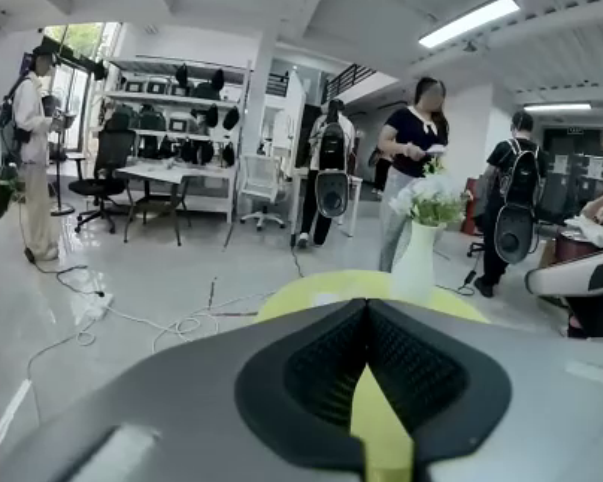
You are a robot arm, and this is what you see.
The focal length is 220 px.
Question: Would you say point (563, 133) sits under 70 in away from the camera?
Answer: No.

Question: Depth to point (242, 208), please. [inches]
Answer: 128 in.

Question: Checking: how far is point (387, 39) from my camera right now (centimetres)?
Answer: 224 cm.

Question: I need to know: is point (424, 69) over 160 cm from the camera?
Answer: Yes.

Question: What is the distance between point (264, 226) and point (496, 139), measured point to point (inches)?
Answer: 161 in.

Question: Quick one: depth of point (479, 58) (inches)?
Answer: 74 in.

